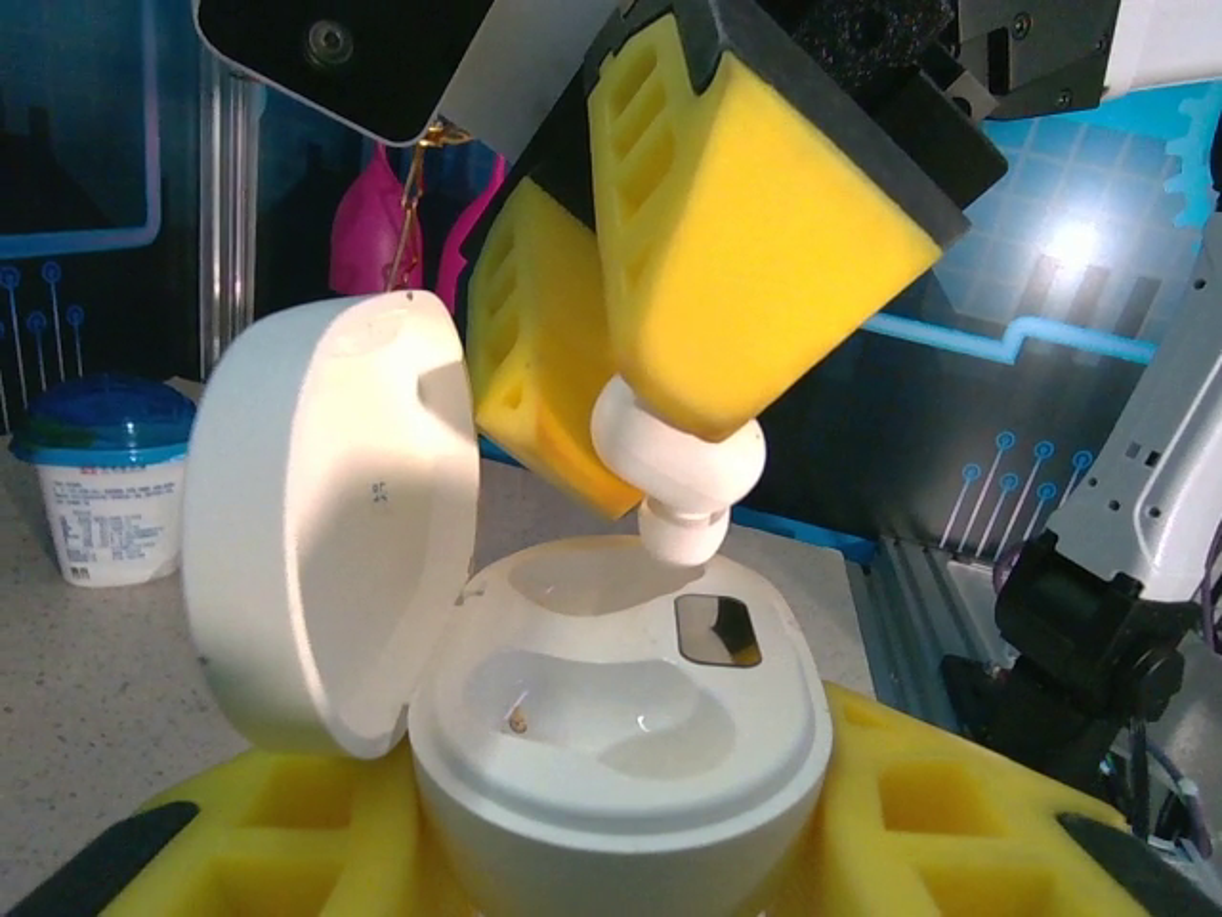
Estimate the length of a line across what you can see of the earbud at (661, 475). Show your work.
Real size ≈ 1.7 cm
Edge pixels: (598, 455), (738, 500)
Size in the image = sqrt((738 - 598)^2 + (500 - 455)^2) = 147 px
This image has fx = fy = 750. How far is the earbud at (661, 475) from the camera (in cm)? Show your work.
Depth = focal length * real size / size in the image = 750 * 1.7 / 147 = 8.7 cm
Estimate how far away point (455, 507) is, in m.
0.093
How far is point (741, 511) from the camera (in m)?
0.774
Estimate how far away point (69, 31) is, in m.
0.568
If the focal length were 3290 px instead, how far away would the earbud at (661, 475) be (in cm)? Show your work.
Depth = focal length * real size / size in the image = 3290 * 1.7 / 147 = 38.0 cm
